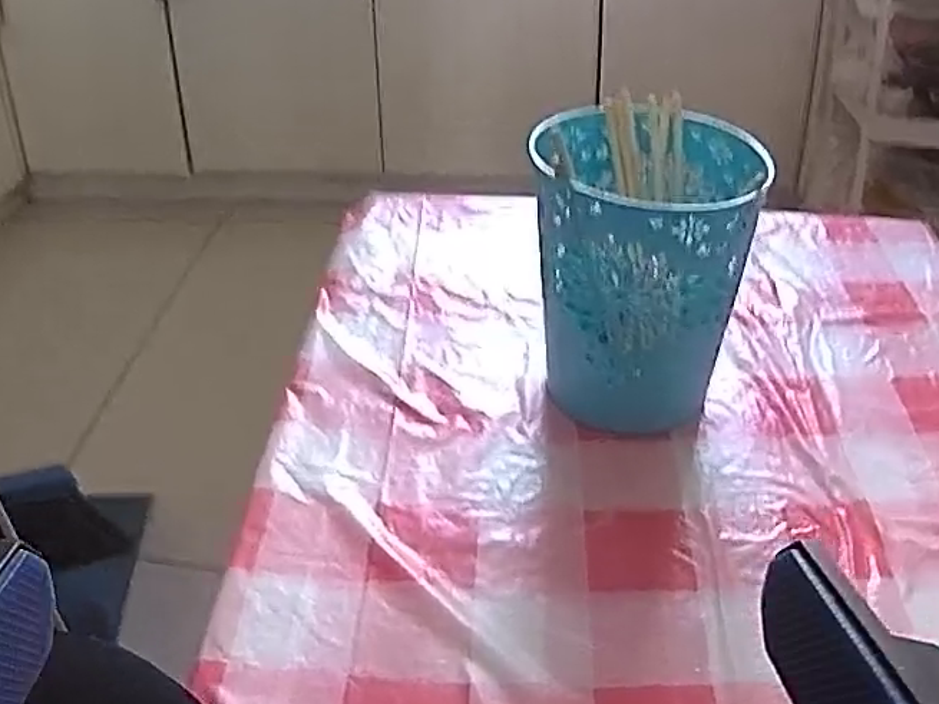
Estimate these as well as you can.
Q: Quick one: the turquoise perforated holder near (x=647, y=274) wider than 50mm?
A: Yep.
Q: Does the red-and-white checked cloth near (x=640, y=561) need to be pushed right or left to be horizontally centred in the photo?
A: Left.
Q: Taking the red-and-white checked cloth near (x=640, y=561) as the starting point, is the turquoise perforated holder near (x=647, y=274) up or down in the frame?
A: Up.
Q: Picture the camera frozen in place: which way must the turquoise perforated holder near (x=647, y=274) move to reach the horizontal centre of the image?
A: Left.
